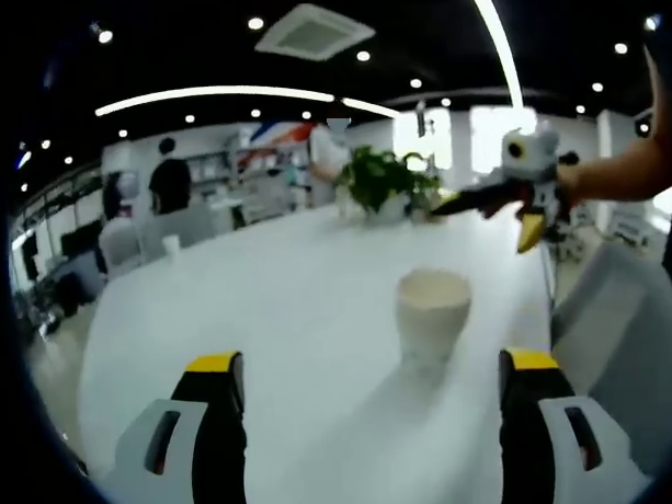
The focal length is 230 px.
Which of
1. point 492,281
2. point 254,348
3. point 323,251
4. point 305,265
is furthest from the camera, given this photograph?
point 323,251

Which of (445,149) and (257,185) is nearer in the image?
(257,185)

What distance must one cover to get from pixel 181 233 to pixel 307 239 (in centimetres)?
81.0

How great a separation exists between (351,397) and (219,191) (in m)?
5.202

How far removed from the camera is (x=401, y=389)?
0.213m

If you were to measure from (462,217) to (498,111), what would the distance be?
16.854 feet

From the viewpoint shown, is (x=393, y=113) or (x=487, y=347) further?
(x=393, y=113)

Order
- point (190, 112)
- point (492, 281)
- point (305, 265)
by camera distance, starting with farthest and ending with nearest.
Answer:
point (190, 112) → point (305, 265) → point (492, 281)

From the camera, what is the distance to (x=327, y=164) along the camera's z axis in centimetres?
155.7

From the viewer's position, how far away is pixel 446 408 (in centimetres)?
17.6

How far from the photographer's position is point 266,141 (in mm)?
5179

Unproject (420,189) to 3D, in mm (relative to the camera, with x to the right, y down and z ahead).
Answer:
(314, -240, 820)

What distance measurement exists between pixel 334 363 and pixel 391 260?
335mm

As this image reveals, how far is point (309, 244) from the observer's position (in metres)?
0.730

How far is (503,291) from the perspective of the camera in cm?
34.3

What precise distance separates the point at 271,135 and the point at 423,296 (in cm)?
610.5

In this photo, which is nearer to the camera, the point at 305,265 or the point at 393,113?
the point at 305,265

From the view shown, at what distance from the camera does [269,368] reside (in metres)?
0.266

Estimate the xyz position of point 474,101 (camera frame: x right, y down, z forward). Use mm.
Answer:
(3127, -3635, 3961)

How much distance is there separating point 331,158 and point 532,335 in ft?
5.168

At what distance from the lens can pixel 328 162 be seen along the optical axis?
1.556 meters

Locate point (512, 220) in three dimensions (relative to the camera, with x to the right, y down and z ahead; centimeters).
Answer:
(75.2, -14.0, 79.0)

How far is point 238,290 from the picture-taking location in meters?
0.481
